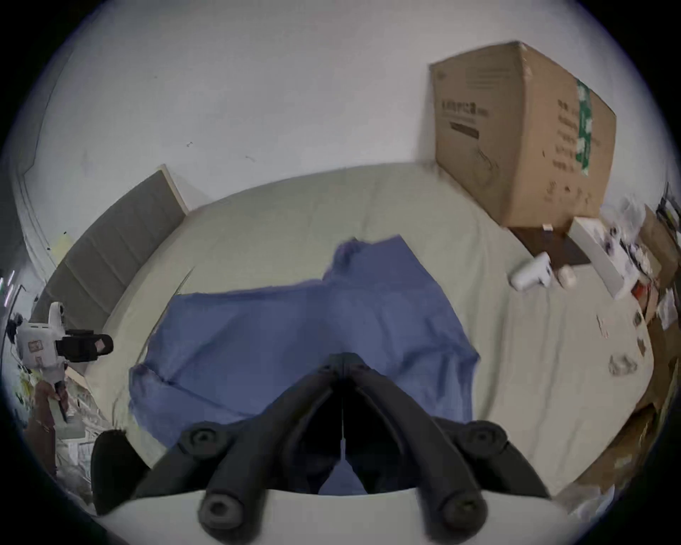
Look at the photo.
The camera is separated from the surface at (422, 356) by 262 mm.
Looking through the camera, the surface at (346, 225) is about 536 mm away.
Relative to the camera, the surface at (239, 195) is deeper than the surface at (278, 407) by 893 mm.
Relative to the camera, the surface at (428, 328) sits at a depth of 291 mm.
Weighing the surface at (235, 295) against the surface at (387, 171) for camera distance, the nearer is the surface at (235, 295).
